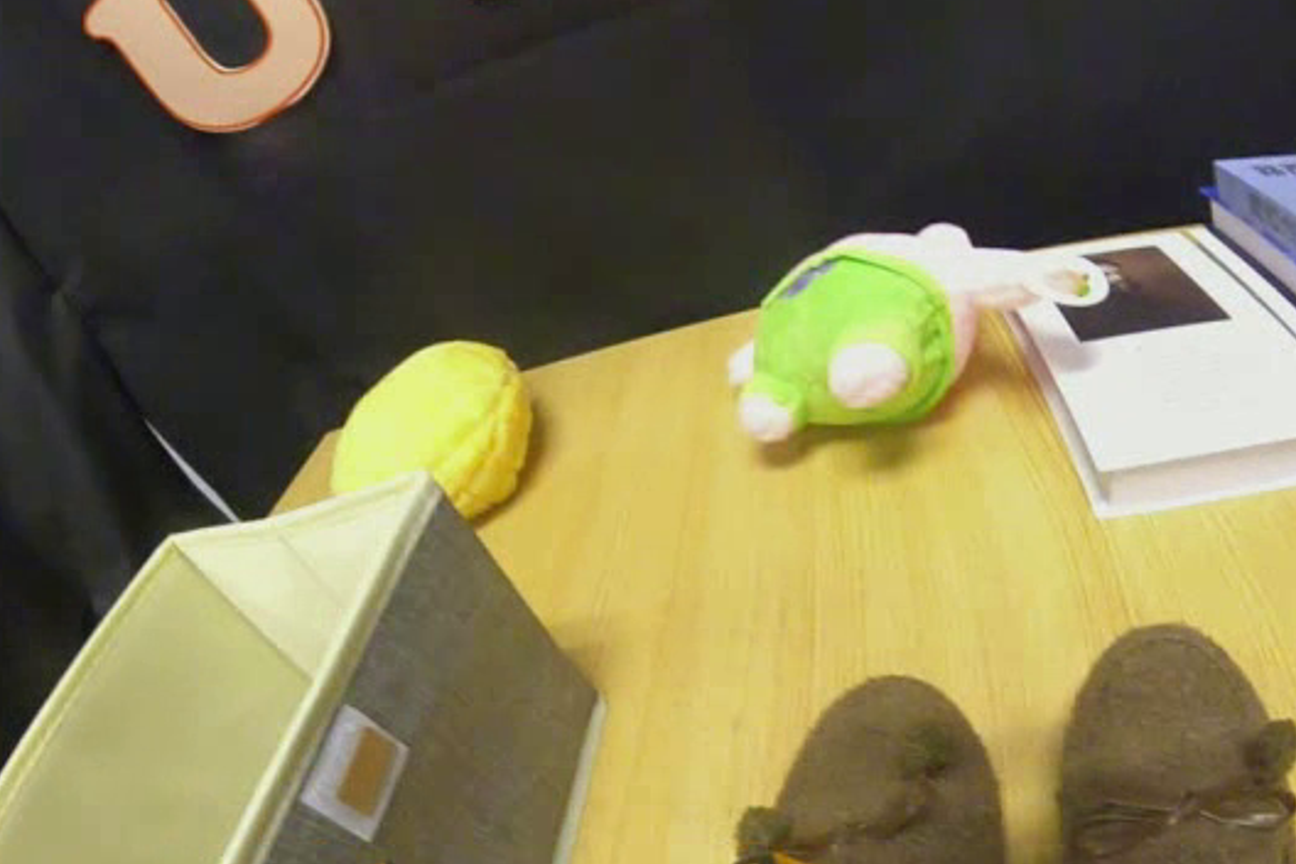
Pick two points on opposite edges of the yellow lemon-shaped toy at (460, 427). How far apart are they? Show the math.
Real span: about 12.8 cm
Opposite edges: (354, 408), (526, 439)
Apparent span = sqrt((526 - 354)^2 + (439 - 408)^2) = 175 px
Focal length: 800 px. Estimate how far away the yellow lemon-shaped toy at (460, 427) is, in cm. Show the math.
Distance = focal length * real span / apparent span = 800 * 12.8 / 175 = 58.5 cm
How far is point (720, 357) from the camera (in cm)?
61.4
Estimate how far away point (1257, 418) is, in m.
0.29
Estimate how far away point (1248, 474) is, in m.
0.29
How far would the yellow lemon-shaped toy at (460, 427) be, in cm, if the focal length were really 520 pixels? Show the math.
Distance = focal length * real span / apparent span = 520 * 12.8 / 175 = 38.0 cm
